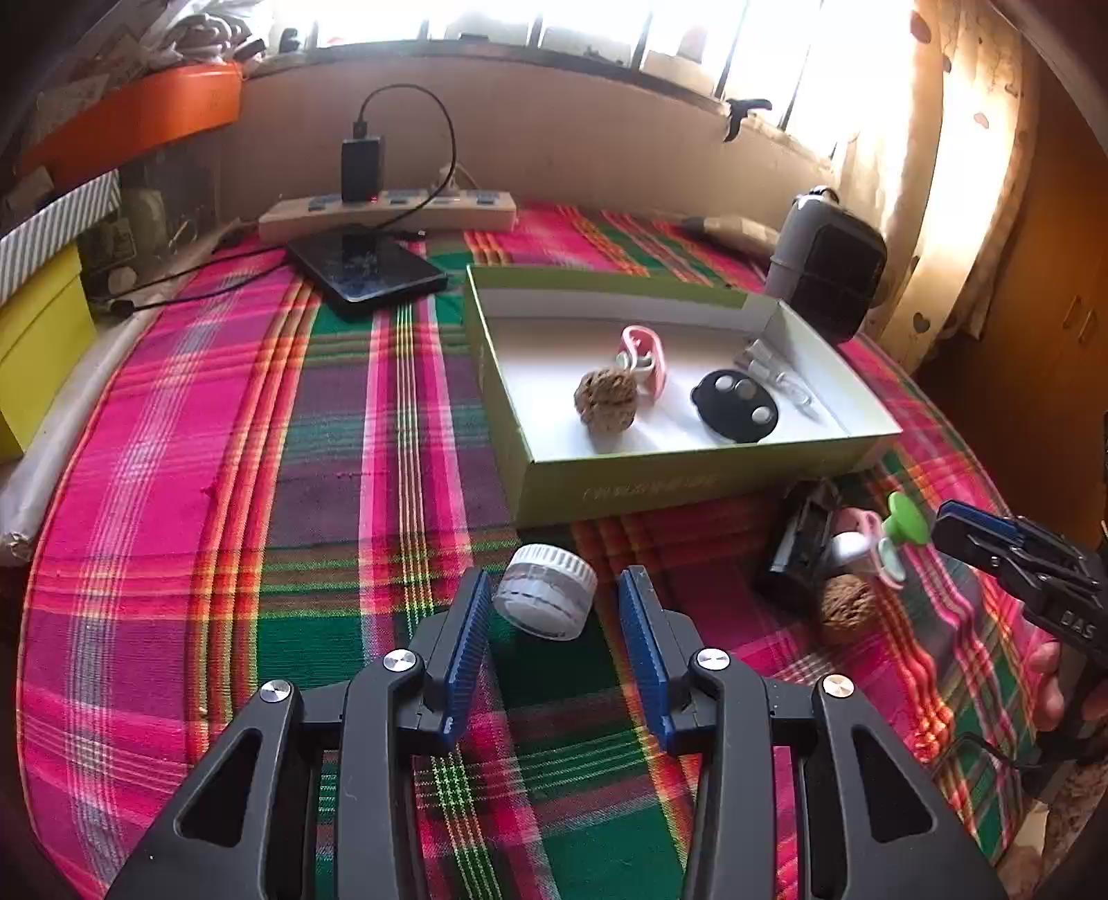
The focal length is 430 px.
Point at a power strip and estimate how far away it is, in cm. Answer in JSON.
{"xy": [388, 212], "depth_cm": 31.7}
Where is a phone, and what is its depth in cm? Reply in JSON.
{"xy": [368, 274], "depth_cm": 24.4}
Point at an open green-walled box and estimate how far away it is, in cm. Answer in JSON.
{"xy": [693, 478], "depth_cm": 15.6}
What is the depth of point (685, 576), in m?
0.151
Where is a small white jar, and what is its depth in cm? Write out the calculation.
Position in the image: (546, 590)
Edge pixels: (504, 573), (590, 610)
Apparent span = √((590 - 504)² + (610 - 573)²) = 94 px
Physical span ≈ 2.7 cm
Distance from the camera = focal length · physical span / apparent span = 430 · 2.7 / 94 = 12.4 cm
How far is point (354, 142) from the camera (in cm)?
27.0
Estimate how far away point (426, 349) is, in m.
0.211
